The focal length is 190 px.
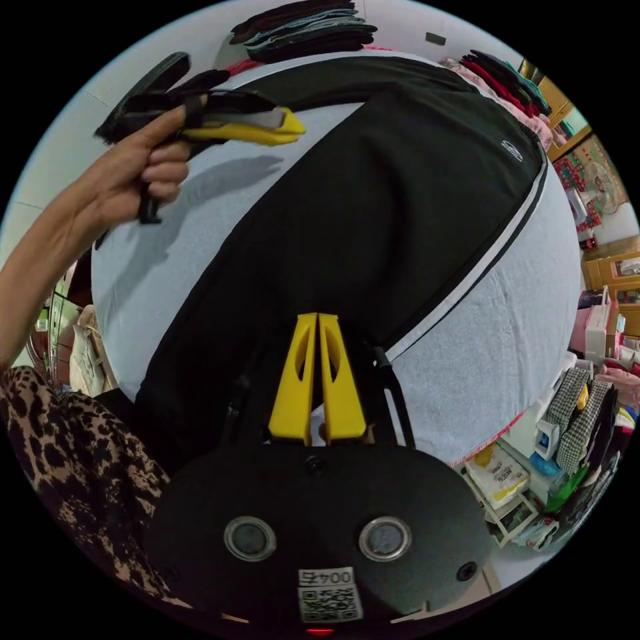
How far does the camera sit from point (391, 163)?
0.148m

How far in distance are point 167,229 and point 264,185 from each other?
0.146 meters

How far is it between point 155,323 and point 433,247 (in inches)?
13.14

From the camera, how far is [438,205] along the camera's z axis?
146 mm

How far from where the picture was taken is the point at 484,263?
0.137 metres

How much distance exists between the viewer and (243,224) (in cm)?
16.6

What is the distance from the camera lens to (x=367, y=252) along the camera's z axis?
15.7 centimetres

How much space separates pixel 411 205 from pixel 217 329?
234 millimetres

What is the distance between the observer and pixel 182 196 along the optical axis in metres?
0.173

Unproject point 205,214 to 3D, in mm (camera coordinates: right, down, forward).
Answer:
(-139, -131, 173)

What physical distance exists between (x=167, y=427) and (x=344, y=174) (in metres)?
0.390

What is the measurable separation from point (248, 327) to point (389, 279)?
13.9 centimetres

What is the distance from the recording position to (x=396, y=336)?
0.156 m

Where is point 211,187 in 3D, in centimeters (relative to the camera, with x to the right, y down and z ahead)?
(-13.8, -17.2, 17.0)

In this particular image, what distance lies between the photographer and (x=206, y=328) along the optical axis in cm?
17.5

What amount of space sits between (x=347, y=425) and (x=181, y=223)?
0.275 metres

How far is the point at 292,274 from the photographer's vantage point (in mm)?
164

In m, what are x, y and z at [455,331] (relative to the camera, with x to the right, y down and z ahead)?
(0.137, 0.007, 0.161)
